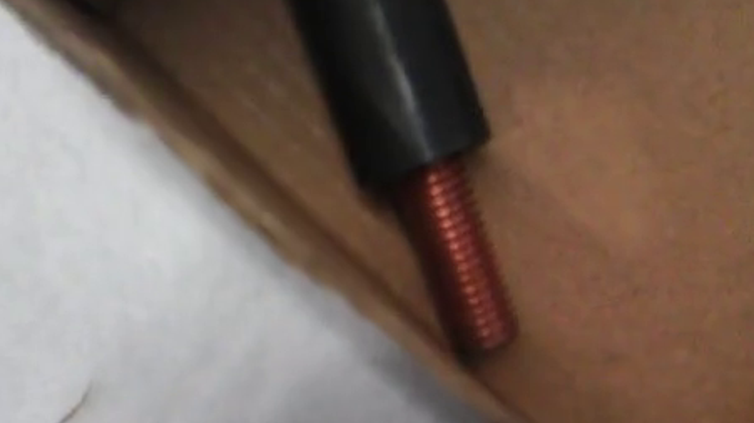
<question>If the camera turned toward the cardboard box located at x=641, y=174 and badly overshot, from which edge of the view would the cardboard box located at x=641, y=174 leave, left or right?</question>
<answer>left</answer>
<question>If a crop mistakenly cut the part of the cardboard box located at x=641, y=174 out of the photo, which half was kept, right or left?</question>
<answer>left</answer>
